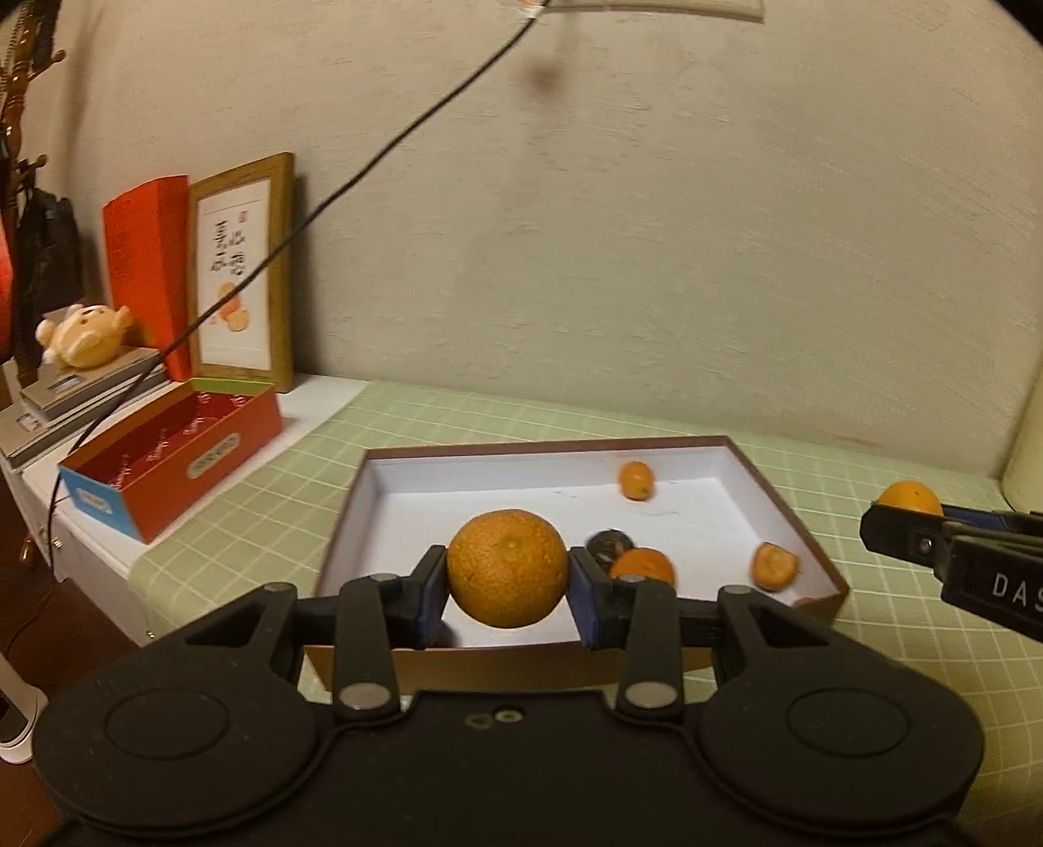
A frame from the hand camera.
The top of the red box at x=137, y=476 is 58 millimetres above the table.
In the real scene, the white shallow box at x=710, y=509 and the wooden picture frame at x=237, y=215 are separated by 728 millimetres, point to point.
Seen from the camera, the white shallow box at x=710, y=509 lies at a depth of 395 millimetres.
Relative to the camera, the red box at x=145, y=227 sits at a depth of 592 millimetres.
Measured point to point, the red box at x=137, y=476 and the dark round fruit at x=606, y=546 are 520 millimetres apart.
